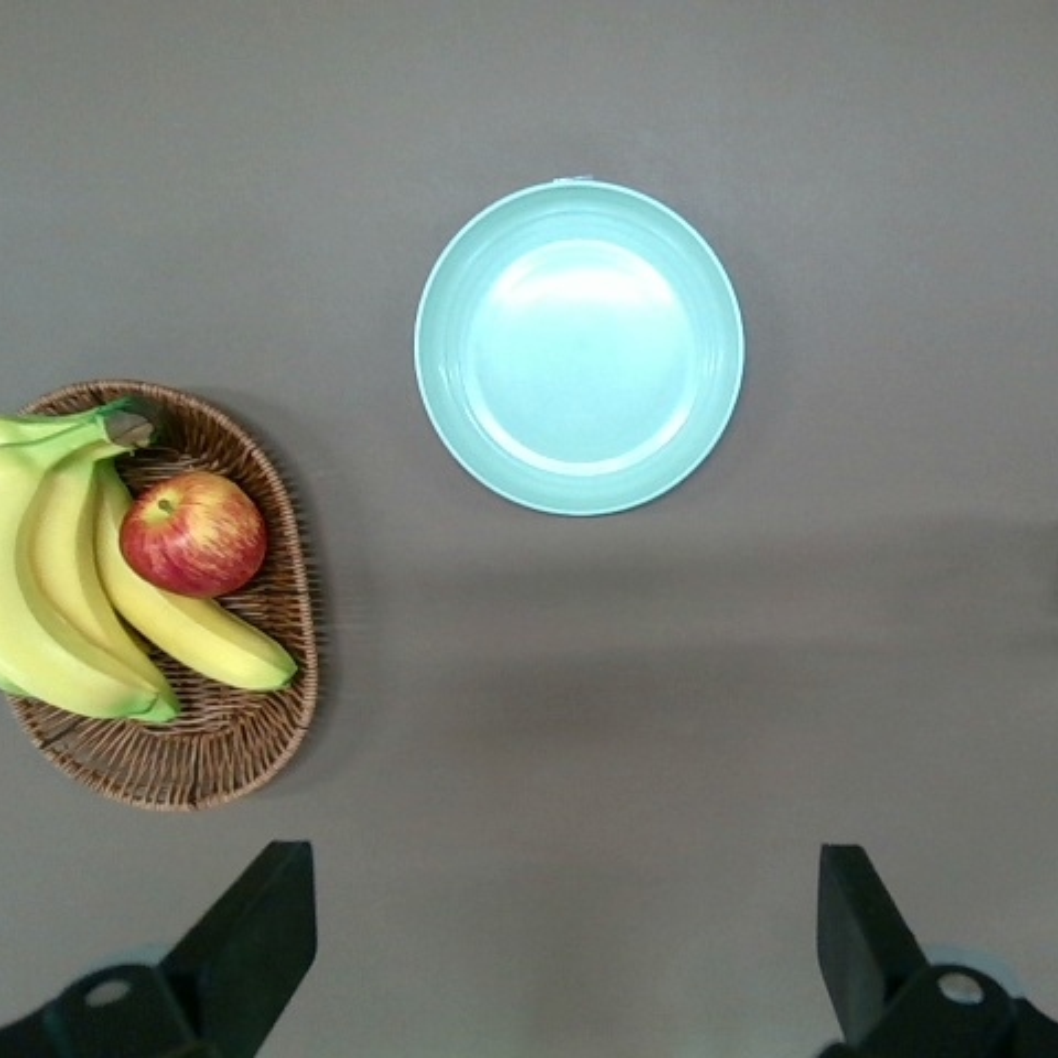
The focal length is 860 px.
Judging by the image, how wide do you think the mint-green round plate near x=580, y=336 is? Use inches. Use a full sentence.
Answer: The span of the mint-green round plate near x=580, y=336 from edge to edge is 7.7 inches.
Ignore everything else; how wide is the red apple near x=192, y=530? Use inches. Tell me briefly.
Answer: For the red apple near x=192, y=530, the width is 2.9 inches.
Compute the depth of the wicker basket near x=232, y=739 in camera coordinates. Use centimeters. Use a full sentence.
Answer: Relative to the camera, the wicker basket near x=232, y=739 sits at a depth of 57.2 centimeters.
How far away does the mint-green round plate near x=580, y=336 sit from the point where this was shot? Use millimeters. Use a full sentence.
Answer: The mint-green round plate near x=580, y=336 sits 528 millimeters from the camera.
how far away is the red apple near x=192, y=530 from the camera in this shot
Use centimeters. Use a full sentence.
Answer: Relative to the camera, the red apple near x=192, y=530 sits at a depth of 48.2 centimeters.
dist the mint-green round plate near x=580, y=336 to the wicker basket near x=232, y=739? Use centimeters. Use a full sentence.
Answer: A straight line from the mint-green round plate near x=580, y=336 to the wicker basket near x=232, y=739 would be 35.5 centimeters long.
